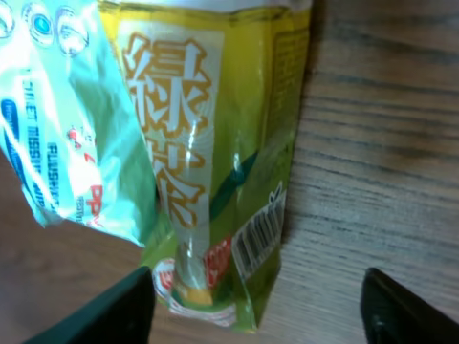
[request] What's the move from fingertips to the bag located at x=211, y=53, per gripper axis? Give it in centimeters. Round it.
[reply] 1 centimetre left, 7 centimetres up and 0 centimetres forward, gripper frame.
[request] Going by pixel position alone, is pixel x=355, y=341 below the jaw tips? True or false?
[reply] True.
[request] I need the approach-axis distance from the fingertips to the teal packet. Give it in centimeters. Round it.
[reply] Around 5 centimetres to go.
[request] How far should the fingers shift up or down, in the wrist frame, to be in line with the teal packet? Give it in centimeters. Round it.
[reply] Target offset 5 centimetres up.
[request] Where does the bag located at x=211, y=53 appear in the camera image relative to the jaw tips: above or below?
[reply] In the camera image, the bag located at x=211, y=53 is above the jaw tips.
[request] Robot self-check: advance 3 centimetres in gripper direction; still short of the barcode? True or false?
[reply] False
